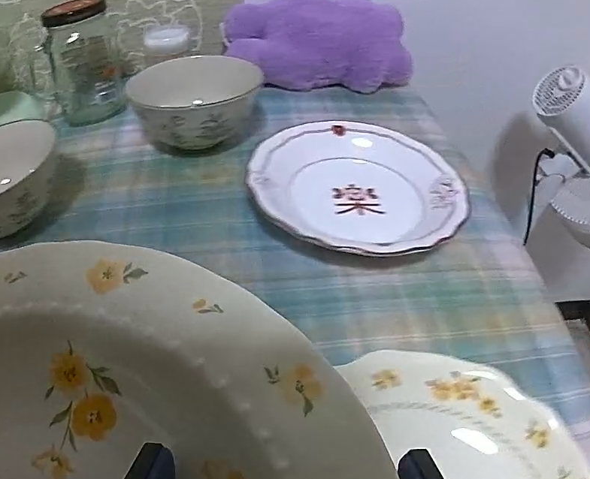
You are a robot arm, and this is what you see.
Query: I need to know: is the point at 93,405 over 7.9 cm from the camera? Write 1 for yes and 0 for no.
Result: 1
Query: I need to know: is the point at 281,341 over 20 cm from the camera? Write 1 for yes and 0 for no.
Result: 0
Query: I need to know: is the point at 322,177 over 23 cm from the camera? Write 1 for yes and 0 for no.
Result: 1
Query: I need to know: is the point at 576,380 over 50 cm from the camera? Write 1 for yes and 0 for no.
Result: 0
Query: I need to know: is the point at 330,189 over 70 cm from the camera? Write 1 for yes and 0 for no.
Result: 0
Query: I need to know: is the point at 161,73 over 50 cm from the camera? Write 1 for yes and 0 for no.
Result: 0
